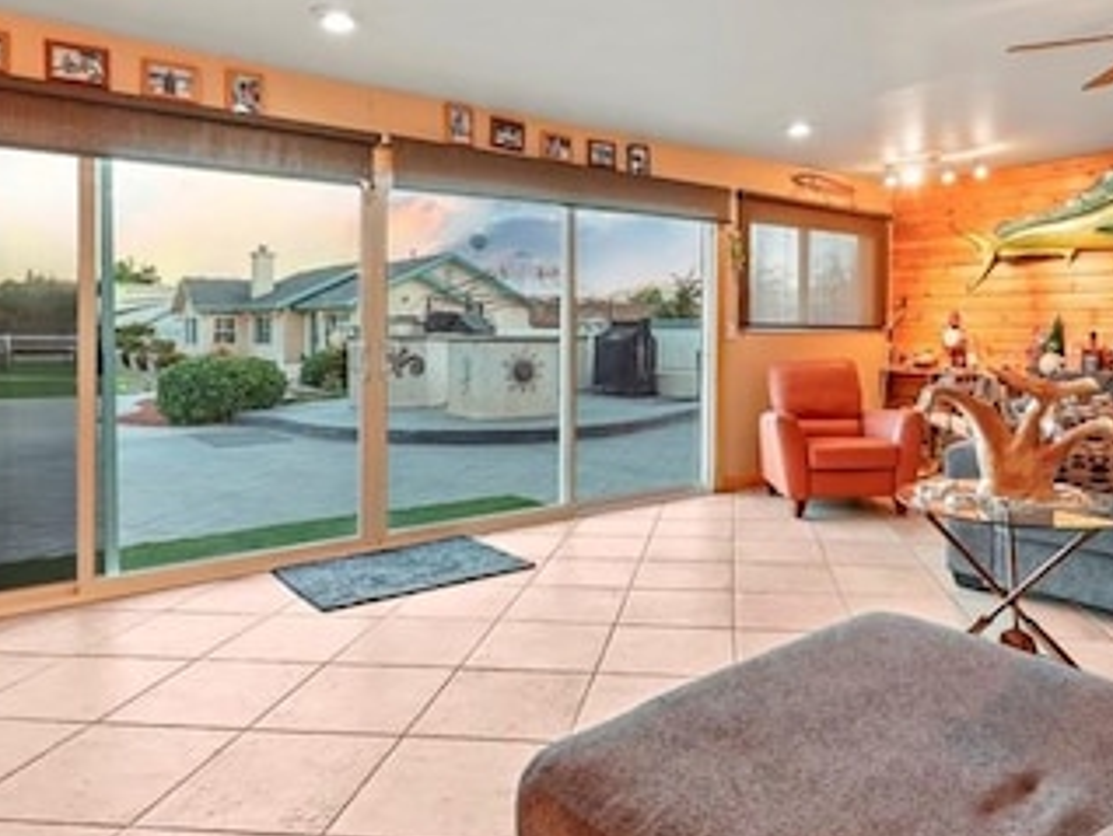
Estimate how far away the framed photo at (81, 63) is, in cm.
323.6
